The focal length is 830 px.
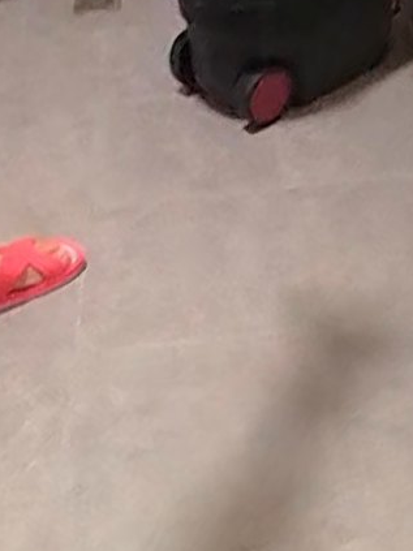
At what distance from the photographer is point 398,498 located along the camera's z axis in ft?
2.791

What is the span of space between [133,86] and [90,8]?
1.018ft

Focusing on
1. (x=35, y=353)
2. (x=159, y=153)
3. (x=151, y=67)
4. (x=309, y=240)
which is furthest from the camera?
(x=151, y=67)

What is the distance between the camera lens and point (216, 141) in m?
1.348

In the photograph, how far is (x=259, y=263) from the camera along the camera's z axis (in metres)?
1.146

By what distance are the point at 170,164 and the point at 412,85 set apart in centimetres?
46.2

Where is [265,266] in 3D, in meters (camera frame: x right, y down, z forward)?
(0.081, -0.012, 1.143)

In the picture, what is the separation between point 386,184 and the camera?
1240 mm

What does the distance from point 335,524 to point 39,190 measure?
75.0cm

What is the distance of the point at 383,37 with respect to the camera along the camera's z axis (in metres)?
1.527

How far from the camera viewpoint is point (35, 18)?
5.530 ft

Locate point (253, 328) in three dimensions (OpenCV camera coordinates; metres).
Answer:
(0.061, 0.069, 1.058)

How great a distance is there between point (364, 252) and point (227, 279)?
194 mm

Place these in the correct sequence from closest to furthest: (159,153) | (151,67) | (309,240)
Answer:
(309,240), (159,153), (151,67)

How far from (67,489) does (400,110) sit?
863mm

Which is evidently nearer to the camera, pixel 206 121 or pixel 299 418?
pixel 299 418

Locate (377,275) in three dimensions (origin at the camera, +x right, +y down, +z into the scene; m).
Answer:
(0.231, 0.000, 1.107)

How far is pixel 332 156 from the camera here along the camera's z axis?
1315 millimetres

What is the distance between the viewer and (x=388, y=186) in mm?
1236

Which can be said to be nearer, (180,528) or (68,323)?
(180,528)

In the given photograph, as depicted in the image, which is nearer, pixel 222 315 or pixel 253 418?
pixel 253 418

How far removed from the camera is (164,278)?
3.692 feet

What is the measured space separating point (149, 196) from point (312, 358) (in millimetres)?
410
